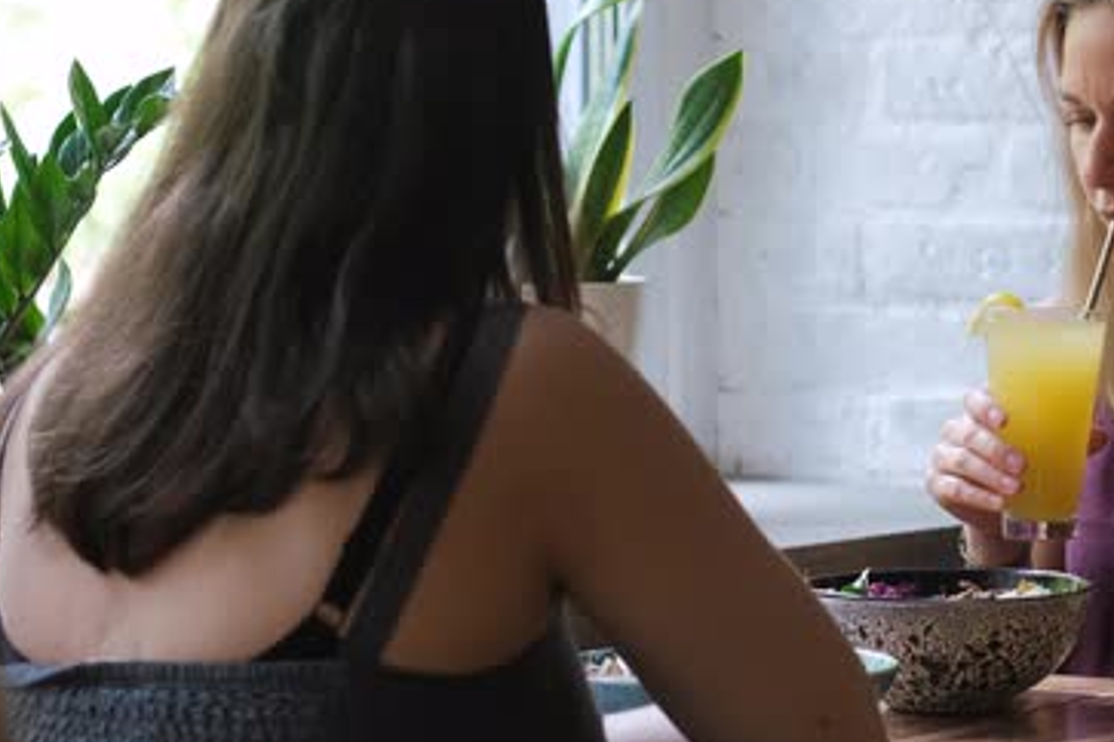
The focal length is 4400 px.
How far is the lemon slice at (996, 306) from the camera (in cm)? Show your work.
Opposite edges: (966, 327), (1021, 296)
True span ≈ 3.5 cm
Apparent span = √((1021 − 966)² + (327 − 296)²) = 63 px
Distance from the camera = focal length × true span / apparent span = 4400 × 3.5 / 63 = 244.4 cm
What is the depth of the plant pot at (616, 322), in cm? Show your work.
Opposite edges: (626, 276), (626, 356)
True span ≈ 5.2 cm
Apparent span = 356 − 276 = 80 px
Distance from the camera = focal length × true span / apparent span = 4400 × 5.2 / 80 = 286.0 cm
